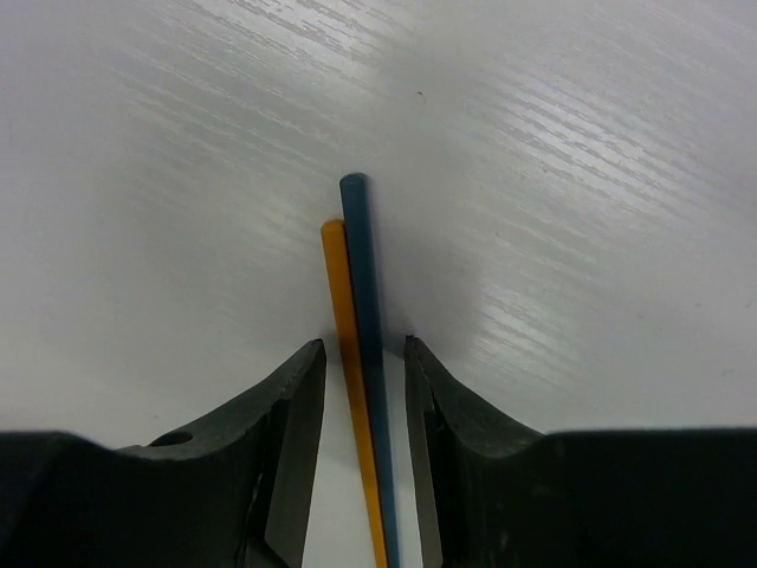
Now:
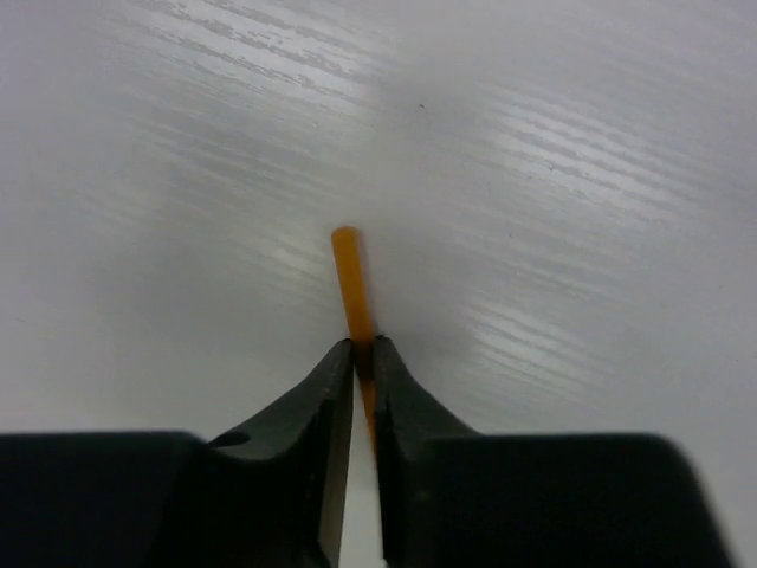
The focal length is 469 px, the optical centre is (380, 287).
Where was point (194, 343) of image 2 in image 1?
[172, 310]
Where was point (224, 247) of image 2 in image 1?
[207, 218]
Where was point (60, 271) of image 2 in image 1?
[38, 226]
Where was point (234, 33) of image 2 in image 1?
out of view
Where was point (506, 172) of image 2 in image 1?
[500, 169]
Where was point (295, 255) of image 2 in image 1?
[279, 232]
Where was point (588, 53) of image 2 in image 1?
[595, 56]
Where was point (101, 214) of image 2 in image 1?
[82, 172]
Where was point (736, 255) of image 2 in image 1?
[717, 273]
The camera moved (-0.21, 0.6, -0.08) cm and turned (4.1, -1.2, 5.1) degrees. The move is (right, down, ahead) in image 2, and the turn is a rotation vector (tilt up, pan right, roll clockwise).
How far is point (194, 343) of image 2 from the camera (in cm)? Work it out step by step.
In image 1: (172, 310)
Lens distortion: small
Without the rotation = (172, 310) rotated by (-4.1, 1.2, -5.1) degrees = (186, 361)
Disparity in y = 361 - 343 = 18 px
Pixels from centre = 361 - 287 = 74 px
Depth = (focal length × move down - pixels from centre × move ahead) / disparity = (469 × 0.6 - 74 × (-0.08)) / 18 = (281.4 - (-5.92)) / 18 = 287.32 / 18 = 16.0 cm
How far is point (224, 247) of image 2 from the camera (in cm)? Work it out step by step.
In image 1: (207, 218)
Lens distortion: small
Without the rotation = (207, 218) rotated by (-4.1, 1.2, -5.1) degrees = (215, 267)
Disparity in y = 267 - 247 = 20 px
Pixels from centre = 267 - 287 = -20 px
Depth = (focal length × move down - pixels from centre × move ahead) / disparity = (469 × 0.6 - (-20) × (-0.08)) / 20 = (281.4 - 1.6) / 20 = 279.8 / 20 = 14.0 cm
